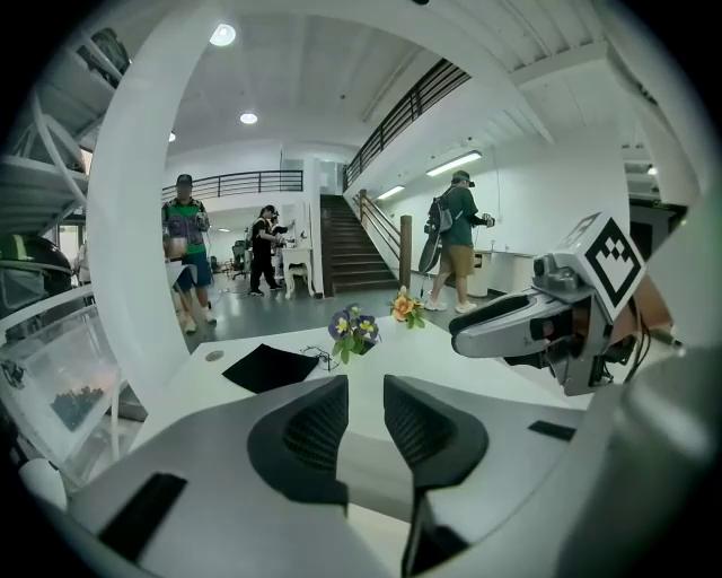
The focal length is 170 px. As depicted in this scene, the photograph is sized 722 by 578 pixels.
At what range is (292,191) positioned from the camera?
200.38 inches

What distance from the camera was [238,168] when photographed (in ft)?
13.61

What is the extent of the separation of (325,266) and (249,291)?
5.342 feet

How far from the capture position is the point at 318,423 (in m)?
0.08

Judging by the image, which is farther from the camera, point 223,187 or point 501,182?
point 223,187

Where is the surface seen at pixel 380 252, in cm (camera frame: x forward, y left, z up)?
(368.9, -39.0, 86.1)

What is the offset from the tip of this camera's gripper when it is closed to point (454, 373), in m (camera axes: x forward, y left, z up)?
(0.233, -0.201, -0.135)

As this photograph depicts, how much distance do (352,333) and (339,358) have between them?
14.8 cm

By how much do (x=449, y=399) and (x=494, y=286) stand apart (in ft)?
10.40

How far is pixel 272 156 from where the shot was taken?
454.3 cm

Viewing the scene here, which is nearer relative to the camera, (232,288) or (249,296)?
(249,296)

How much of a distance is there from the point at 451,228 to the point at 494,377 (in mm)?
1780

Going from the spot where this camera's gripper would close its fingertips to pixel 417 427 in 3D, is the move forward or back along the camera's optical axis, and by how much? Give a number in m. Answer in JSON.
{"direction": "back", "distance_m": 0.038}

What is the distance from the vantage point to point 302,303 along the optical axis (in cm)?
234.8

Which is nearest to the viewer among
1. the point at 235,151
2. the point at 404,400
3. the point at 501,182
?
the point at 404,400

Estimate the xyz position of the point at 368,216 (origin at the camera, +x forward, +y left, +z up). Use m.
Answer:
(4.020, -0.131, 1.865)

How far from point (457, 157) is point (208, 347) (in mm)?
3473

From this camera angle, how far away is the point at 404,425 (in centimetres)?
8.4

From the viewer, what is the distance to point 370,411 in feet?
0.86

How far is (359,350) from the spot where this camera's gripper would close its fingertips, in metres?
0.20

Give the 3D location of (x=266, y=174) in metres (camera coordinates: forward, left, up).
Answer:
(4.660, 3.255, 3.963)

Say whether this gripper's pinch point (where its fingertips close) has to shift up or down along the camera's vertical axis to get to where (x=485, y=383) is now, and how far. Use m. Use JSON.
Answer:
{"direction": "down", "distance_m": 0.146}

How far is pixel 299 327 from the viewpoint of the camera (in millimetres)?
1647

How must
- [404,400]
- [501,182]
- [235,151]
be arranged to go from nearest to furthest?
1. [404,400]
2. [501,182]
3. [235,151]

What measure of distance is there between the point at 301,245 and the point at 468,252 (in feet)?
7.58

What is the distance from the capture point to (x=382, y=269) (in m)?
3.30

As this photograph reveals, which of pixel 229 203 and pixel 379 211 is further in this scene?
pixel 229 203
